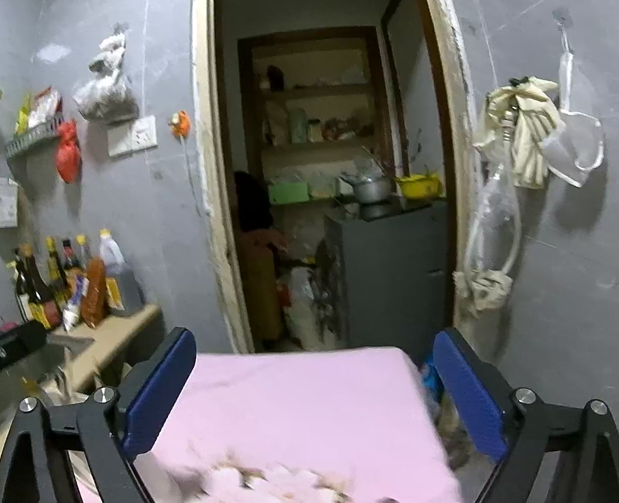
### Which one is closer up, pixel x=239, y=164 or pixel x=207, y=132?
Pixel x=207, y=132 is the nearer one.

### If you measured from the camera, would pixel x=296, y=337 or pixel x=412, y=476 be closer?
Pixel x=412, y=476, I think.

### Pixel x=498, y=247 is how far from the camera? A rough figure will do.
It's about 74 centimeters away.

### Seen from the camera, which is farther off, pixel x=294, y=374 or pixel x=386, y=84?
Farther: pixel x=386, y=84

